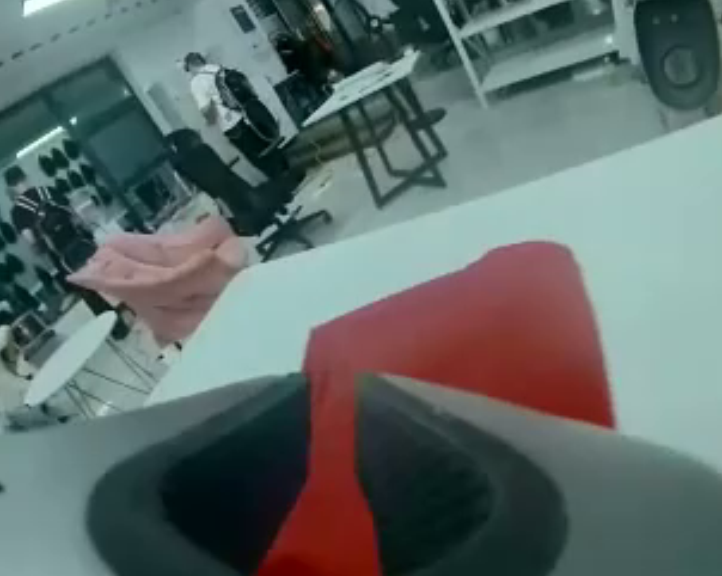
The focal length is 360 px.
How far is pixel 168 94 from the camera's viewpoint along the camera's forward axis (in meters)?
3.278

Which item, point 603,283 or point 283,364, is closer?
point 603,283

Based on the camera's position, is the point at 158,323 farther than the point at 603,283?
Yes

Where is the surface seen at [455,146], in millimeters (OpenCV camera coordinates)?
(707, -1002, 2458)

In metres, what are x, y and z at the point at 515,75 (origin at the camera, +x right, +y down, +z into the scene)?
(1.280, -1.632, 2.446)

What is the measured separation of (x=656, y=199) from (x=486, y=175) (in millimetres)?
1852

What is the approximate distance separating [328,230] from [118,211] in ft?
9.515

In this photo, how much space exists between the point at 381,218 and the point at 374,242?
1788 mm

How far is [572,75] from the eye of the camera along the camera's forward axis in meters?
2.278

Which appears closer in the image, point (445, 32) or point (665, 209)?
point (665, 209)

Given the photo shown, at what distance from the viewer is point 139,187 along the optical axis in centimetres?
382.1

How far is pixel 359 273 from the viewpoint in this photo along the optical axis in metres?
0.456

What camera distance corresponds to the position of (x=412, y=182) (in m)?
2.324

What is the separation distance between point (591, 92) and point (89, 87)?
512.7 cm

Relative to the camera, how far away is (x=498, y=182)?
1.871 meters

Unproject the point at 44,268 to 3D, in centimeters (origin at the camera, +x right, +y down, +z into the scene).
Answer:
(-336.1, -2.5, 309.1)

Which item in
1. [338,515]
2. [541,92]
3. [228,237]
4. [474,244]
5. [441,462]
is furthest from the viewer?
[541,92]

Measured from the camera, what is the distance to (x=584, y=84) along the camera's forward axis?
6.897ft

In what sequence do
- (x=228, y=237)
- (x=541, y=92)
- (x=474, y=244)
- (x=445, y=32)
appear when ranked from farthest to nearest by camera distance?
(x=445, y=32), (x=541, y=92), (x=228, y=237), (x=474, y=244)

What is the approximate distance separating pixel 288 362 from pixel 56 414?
273.8 centimetres

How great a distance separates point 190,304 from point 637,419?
5.610 feet

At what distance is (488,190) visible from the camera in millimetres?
1877

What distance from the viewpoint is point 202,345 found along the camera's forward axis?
0.509 m
